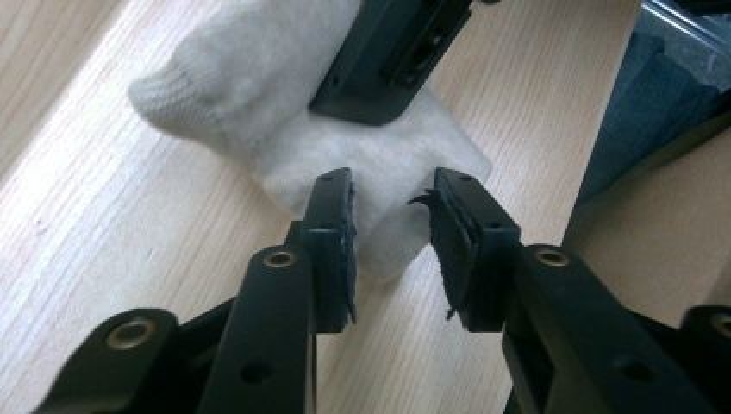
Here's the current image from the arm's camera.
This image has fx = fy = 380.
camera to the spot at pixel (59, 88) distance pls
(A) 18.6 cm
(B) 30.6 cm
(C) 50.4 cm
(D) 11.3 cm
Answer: (D)
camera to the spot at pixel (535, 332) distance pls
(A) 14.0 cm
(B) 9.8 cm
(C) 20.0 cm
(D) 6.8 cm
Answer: (D)
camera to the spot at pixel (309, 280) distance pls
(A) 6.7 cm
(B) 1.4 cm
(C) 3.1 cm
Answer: (A)
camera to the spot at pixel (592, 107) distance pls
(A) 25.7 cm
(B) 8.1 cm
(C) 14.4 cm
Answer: (C)
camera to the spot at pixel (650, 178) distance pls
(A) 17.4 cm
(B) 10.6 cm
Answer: (A)
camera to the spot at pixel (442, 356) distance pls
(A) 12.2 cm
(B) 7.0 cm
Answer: (A)
